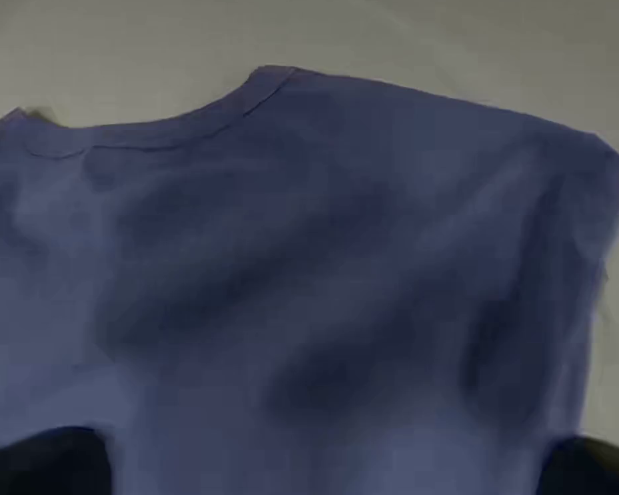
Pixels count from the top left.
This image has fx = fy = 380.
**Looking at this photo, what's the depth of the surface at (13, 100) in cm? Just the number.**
17.6

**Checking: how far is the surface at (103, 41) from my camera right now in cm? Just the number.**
18.3

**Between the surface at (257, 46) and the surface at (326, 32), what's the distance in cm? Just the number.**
3.6

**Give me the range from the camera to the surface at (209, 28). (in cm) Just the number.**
17.9

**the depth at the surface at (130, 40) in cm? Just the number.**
18.1

